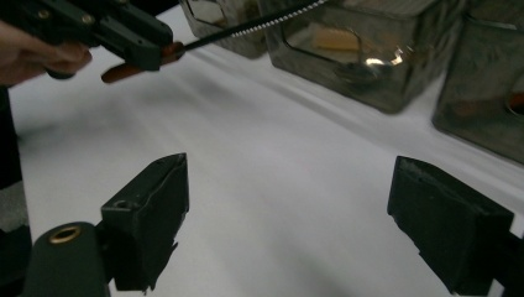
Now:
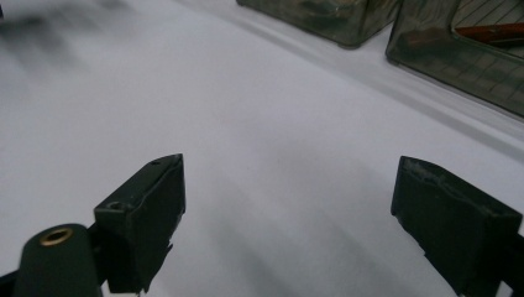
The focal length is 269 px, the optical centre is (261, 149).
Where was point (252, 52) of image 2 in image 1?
[292, 121]
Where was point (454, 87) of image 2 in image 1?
[515, 158]
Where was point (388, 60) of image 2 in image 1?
[435, 127]
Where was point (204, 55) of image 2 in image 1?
[246, 125]
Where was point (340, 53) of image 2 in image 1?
[381, 119]
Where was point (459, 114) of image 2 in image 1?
out of view
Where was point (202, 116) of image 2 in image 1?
[249, 196]
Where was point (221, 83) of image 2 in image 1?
[265, 157]
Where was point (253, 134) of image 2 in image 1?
[301, 216]
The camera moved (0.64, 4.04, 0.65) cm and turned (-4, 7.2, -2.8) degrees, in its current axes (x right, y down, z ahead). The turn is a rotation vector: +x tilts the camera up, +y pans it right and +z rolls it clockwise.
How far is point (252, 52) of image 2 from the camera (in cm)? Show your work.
Match in image 1: (292, 121)
Lens distortion: small
Without the rotation = (292, 121) rotated by (4, -7.2, 2.8) degrees = (260, 103)
Disparity in y = 103 - 52 = 51 px
Pixels from centre = 103 - 149 = -46 px
Depth = (focal length * move down - pixels from centre * move ahead) / disparity = (269 * 4.04 - (-46) * 0.65) / 51 = (1086.76 - (-29.9)) / 51 = 1116.66 / 51 = 21.9 cm
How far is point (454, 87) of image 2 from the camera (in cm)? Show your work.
Match in image 1: (515, 158)
Lens distortion: small
Without the rotation = (515, 158) rotated by (4, -7.2, 2.8) degrees = (457, 150)
Disparity in y = 150 - 87 = 63 px
Pixels from centre = 150 - 149 = 1 px
Depth = (focal length * move down - pixels from centre * move ahead) / disparity = (269 * 4.04 - 1 * 0.65) / 63 = (1086.76 - 0.65) / 63 = 1086.11 / 63 = 17.2 cm
